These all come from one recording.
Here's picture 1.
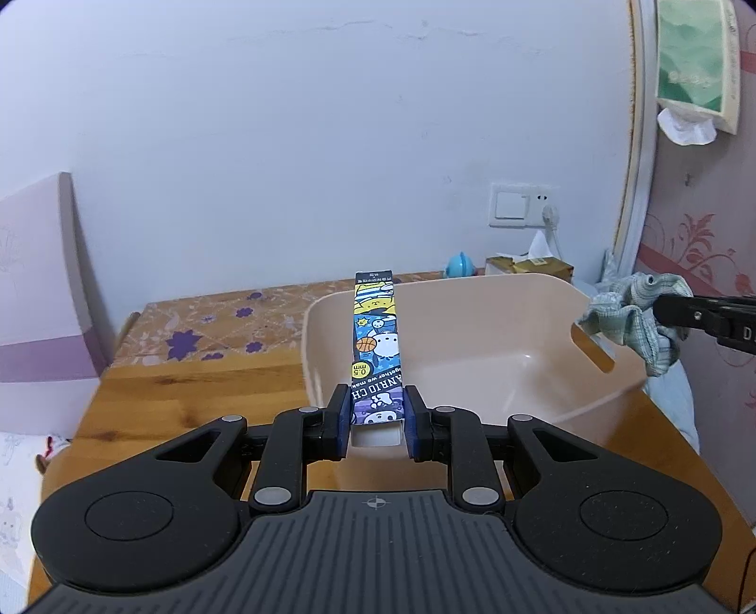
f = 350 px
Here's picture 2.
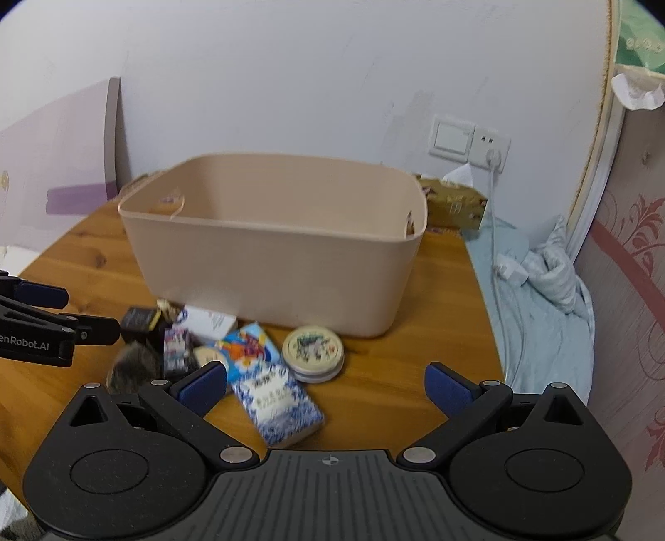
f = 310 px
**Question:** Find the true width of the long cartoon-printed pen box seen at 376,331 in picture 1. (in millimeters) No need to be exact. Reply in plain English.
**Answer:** About 21 mm.

